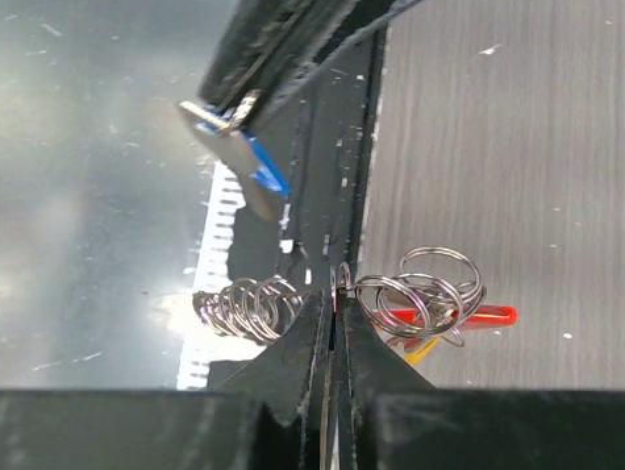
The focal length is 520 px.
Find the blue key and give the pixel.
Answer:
(261,170)

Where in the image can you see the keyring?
(426, 290)

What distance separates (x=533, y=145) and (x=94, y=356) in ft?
1.43

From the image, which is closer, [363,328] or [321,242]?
[363,328]

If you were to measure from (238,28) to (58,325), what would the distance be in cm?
40.9

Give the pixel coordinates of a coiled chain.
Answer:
[249, 307]

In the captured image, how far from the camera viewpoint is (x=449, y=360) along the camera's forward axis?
1.426 ft

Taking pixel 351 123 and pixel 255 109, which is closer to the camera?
pixel 255 109

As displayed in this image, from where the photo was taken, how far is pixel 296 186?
1.544 ft

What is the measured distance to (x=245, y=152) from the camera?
142 mm

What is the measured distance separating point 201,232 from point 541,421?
0.45 meters

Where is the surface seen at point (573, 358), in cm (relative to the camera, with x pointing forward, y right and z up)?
(43.0, 22.6, -10.7)

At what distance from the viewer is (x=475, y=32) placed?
0.50 metres

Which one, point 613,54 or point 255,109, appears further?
point 613,54

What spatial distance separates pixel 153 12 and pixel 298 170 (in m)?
0.22

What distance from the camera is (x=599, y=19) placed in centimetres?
49.7

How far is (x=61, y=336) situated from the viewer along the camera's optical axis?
0.45 m

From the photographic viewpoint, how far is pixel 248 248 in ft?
1.51

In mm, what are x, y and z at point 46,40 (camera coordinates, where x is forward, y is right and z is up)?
(510, -255, 187)

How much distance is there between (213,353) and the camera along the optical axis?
1.450ft
